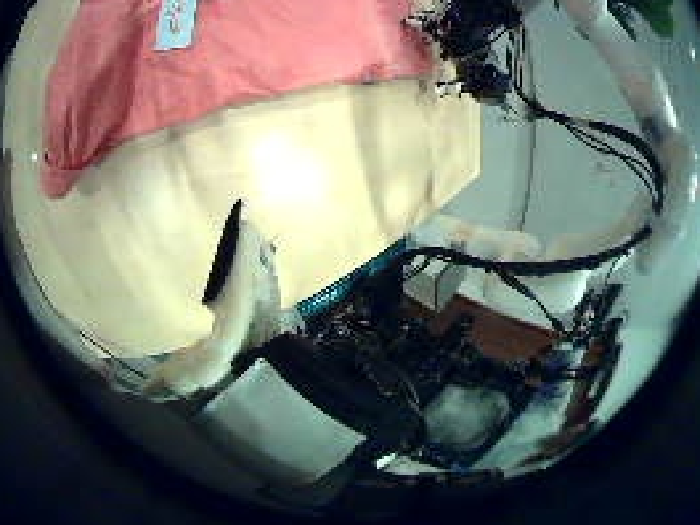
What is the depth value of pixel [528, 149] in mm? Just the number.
711
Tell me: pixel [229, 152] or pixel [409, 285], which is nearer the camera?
pixel [229, 152]
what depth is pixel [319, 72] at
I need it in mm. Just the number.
157
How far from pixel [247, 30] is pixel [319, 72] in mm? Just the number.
100
